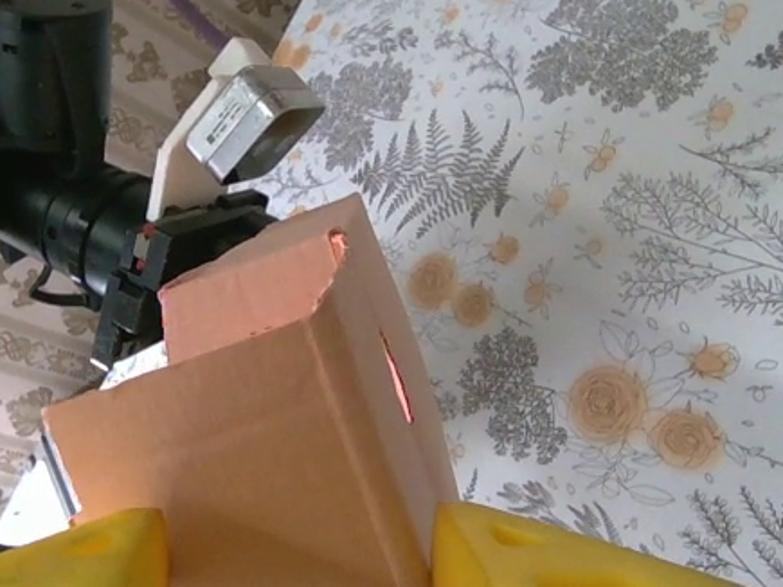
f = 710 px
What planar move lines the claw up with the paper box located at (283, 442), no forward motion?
0.2cm left, 1.6cm up.
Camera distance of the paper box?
8.6cm.
